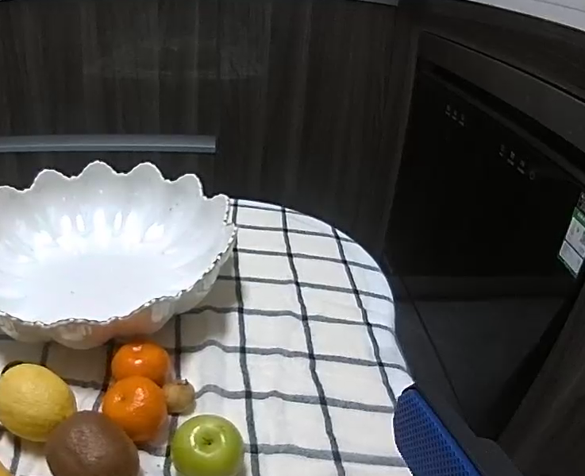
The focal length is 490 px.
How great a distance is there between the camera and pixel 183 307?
403mm

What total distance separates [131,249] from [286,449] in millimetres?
295

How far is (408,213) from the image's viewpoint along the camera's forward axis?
1.02 m

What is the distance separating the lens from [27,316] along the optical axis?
0.40 meters

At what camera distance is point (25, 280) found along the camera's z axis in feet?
1.46

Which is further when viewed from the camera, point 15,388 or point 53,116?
point 53,116

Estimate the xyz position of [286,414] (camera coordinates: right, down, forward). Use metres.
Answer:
(-0.001, 0.135, 0.362)

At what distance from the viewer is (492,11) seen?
62.6cm

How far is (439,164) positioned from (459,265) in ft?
0.63

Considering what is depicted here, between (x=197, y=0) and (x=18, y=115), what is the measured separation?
1.495ft

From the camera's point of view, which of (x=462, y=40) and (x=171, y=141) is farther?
(x=171, y=141)

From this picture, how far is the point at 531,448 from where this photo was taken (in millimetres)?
529

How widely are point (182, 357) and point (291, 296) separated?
0.442 feet

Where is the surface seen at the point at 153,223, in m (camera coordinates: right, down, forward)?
(-0.159, -0.017, 0.546)

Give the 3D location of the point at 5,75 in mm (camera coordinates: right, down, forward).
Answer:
(-584, -350, 853)

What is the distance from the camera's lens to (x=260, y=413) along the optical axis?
35.9cm

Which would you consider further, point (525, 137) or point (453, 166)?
point (453, 166)

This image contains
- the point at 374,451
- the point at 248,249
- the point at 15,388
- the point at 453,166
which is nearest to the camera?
the point at 15,388

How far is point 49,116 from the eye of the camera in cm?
92.0

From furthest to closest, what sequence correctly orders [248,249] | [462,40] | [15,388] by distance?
[462,40]
[248,249]
[15,388]

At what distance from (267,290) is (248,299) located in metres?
0.03

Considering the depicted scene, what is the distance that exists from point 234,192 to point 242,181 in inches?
1.25

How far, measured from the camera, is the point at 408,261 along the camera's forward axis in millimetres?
1013
